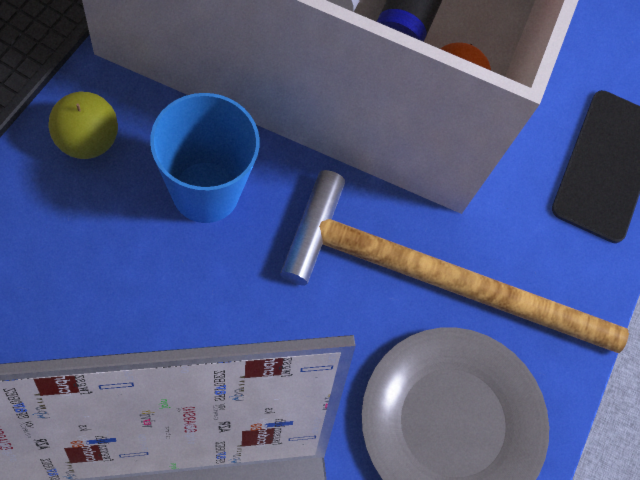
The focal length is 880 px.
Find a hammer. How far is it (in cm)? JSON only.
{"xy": [430, 270], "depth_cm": 81.5}
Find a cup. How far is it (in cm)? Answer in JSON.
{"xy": [205, 153], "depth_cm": 83.5}
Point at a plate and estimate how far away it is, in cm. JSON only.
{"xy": [454, 410], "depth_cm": 79.3}
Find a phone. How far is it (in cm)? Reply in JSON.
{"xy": [603, 170], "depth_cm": 89.3}
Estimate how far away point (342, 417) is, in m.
0.78
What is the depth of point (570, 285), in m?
0.85
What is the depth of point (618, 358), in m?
1.68
